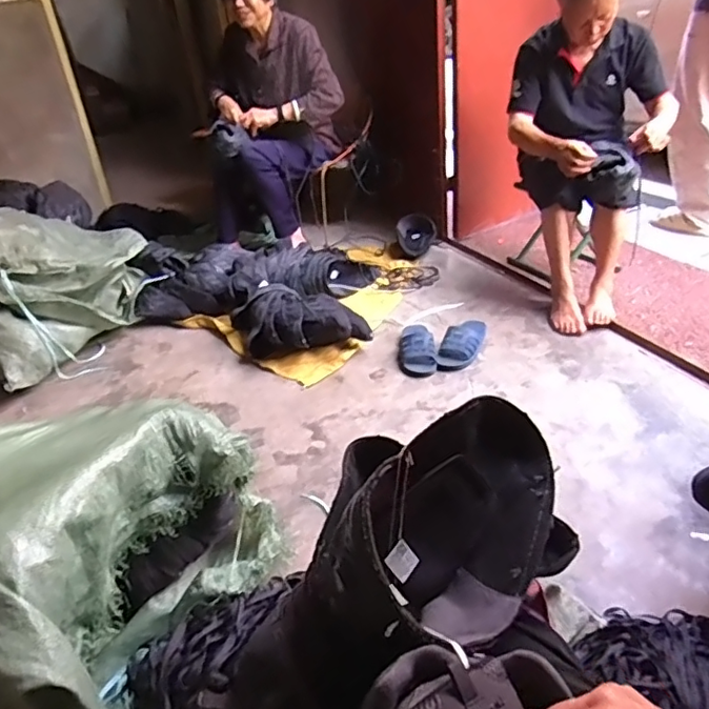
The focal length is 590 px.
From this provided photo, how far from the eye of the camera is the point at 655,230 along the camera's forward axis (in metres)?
2.498

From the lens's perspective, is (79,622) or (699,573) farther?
(699,573)

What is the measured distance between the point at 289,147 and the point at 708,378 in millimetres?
1644

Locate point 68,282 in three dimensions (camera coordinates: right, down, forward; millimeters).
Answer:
(-899, -227, 1859)

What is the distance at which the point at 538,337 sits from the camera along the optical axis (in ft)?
5.643

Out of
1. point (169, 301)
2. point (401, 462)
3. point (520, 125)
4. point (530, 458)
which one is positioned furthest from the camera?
point (169, 301)

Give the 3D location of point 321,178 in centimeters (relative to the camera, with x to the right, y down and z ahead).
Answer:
(-14.0, -74.4, 249.5)

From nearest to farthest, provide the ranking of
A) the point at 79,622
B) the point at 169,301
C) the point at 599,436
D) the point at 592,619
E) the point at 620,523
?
the point at 79,622 < the point at 592,619 < the point at 620,523 < the point at 599,436 < the point at 169,301

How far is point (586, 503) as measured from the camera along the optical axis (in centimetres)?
116.2

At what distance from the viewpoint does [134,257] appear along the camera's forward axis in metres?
2.051

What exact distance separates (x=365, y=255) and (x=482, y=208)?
58.1 cm

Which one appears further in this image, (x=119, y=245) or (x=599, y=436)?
(x=119, y=245)

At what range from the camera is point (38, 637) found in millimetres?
679

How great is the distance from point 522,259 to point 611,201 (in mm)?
537

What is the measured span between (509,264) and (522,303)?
0.334m

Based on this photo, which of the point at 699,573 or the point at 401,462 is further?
the point at 699,573

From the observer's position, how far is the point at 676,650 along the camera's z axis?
0.856 metres

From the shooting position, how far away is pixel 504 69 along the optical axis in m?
2.215

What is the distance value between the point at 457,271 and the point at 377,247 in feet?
1.273

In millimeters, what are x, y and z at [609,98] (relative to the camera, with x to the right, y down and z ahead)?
(801, -805, 1856)

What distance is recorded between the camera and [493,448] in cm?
56.5

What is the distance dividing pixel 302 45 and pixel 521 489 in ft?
6.840

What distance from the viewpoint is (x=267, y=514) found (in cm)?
115.8
